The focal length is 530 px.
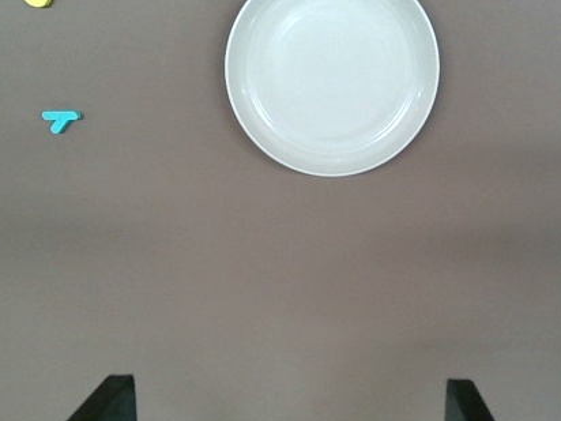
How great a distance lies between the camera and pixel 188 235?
1.900 feet

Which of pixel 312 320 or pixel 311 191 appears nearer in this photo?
pixel 311 191

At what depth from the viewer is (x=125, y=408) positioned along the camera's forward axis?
15.0 centimetres

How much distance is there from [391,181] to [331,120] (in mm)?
90

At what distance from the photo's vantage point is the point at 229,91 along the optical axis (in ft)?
1.629

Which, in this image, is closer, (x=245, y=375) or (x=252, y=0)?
(x=252, y=0)

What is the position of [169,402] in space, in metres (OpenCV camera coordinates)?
(-0.133, 0.233, 0.658)

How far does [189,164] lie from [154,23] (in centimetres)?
13.9

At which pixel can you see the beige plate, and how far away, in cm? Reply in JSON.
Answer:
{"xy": [332, 67], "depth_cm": 50.0}

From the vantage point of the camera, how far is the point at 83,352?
643 millimetres

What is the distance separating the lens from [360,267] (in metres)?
0.575

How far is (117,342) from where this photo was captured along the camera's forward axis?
63.4cm

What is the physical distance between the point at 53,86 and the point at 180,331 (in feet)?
0.970

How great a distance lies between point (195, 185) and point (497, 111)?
31.7 centimetres

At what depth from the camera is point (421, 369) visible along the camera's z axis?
0.614 metres

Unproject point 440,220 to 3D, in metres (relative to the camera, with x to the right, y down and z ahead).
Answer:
(0.170, 0.010, 0.548)

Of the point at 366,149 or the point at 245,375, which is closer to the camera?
the point at 366,149

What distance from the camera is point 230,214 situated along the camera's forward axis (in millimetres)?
567
